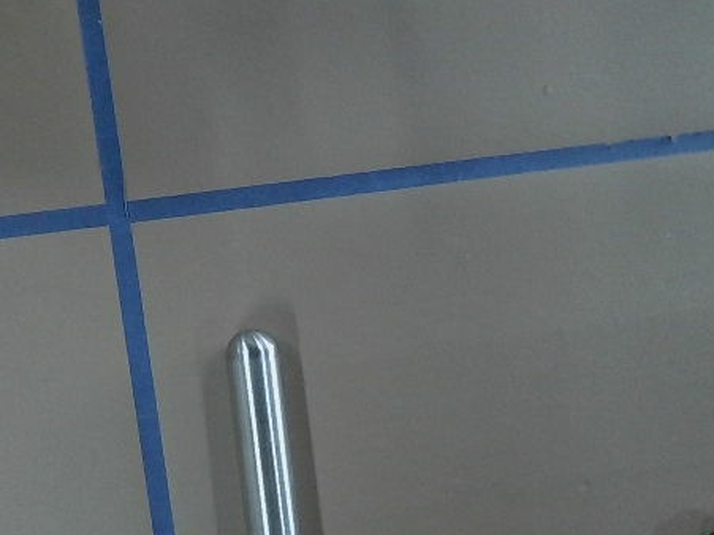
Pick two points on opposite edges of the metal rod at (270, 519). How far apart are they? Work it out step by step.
True size ≈ 2.1 cm
Endpoints: (249, 522), (295, 516)
Size in the image = √((295 − 249)² + (522 − 516)²) = 46 px
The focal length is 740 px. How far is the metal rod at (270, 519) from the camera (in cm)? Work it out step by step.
Distance = focal length × true size / size in the image = 740 × 2.1 / 46 = 33.8 cm
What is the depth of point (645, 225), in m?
0.354
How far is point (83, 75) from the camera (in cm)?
32.5
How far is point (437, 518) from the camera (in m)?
0.353
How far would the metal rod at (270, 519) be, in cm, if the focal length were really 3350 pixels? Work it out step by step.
Distance = focal length × true size / size in the image = 3350 × 2.1 / 46 = 152.9 cm
